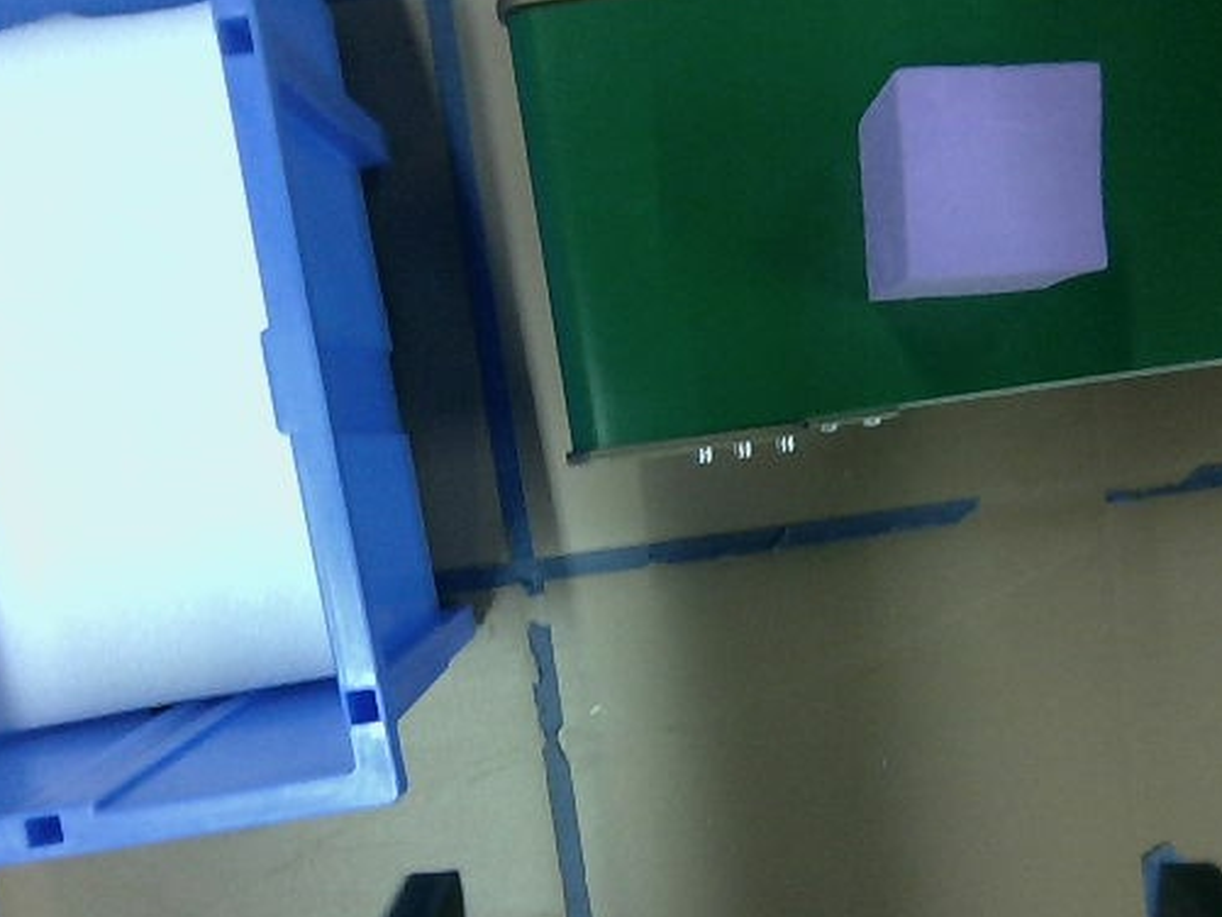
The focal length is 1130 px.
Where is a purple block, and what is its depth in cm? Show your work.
Location: (981, 157)
Edges: (862, 184), (1101, 177)
Span in the image = √((1101 - 862)² + (184 - 177)²) = 239 px
Real span ≈ 7.4 cm
Distance = focal length × real span / span in the image = 1130 × 7.4 / 239 = 35.0 cm
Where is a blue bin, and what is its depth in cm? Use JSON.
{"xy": [308, 749], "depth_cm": 34.5}
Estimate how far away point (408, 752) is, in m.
0.455
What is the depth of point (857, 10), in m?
0.371
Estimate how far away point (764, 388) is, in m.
0.378
